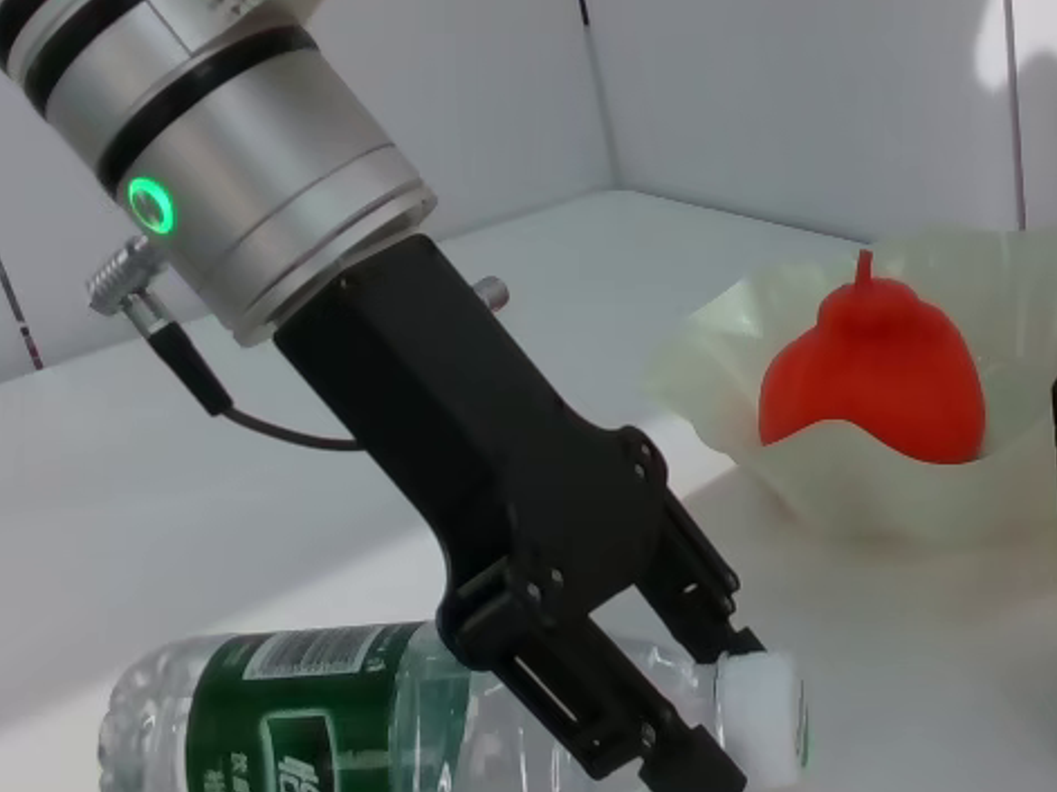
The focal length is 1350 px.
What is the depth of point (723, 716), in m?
0.332
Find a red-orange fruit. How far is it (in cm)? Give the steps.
Pixel: (871, 371)
Endpoints: (788, 345), (975, 366)
Size in the image = √((975 − 788)² + (366 − 345)²) = 188 px
Physical size ≈ 7.0 cm
Depth = focal length × physical size ÷ size in the image = 1350 × 7.0 ÷ 188 = 50.3 cm
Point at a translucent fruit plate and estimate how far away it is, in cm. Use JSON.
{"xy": [730, 353], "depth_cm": 55.1}
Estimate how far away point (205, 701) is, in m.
0.334
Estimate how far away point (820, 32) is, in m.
0.748
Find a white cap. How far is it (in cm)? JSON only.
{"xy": [768, 710], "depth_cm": 33.3}
